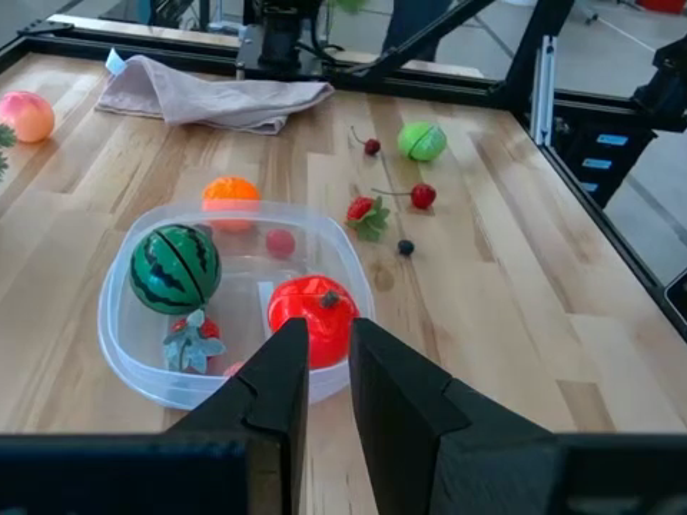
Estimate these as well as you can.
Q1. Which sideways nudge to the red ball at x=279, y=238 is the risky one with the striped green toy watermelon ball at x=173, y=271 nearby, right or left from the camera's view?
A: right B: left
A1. B

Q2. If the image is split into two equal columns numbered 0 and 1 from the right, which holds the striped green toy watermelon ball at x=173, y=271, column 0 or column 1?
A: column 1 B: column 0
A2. A

